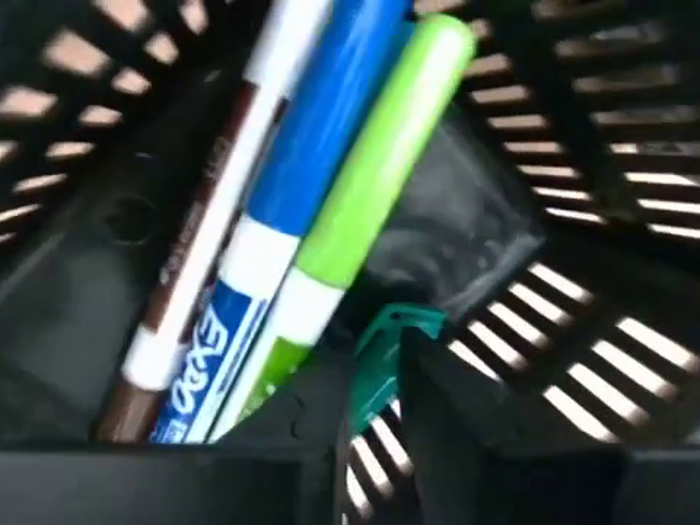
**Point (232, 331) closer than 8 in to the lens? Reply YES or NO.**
YES.

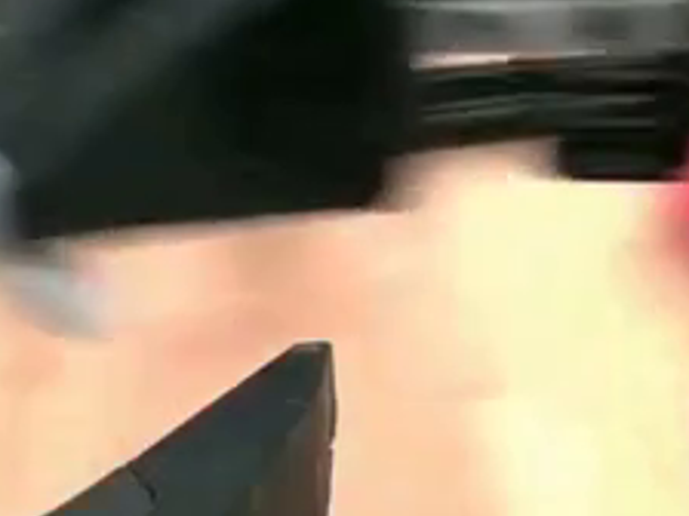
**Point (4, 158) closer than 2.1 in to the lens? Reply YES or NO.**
NO.

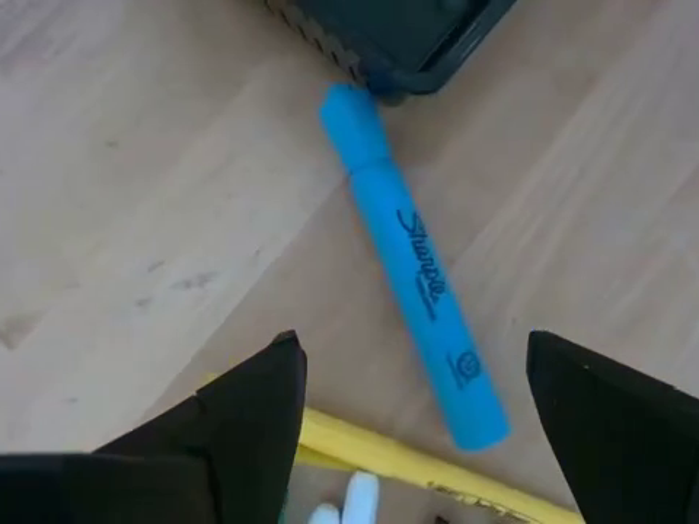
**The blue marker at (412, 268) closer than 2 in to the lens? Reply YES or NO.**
NO.

